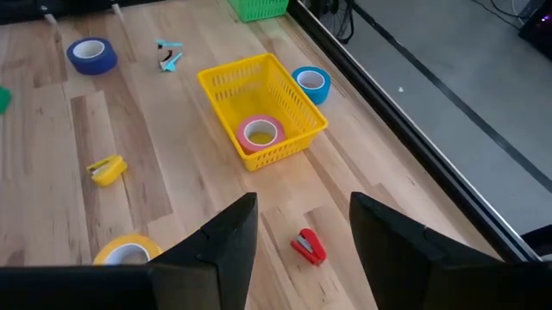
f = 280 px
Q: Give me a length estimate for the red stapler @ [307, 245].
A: 3.6 cm.
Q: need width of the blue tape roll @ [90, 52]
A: 6.0 cm.
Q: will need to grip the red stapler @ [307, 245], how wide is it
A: 2.3 cm.
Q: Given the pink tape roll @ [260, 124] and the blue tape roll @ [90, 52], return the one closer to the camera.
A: The pink tape roll.
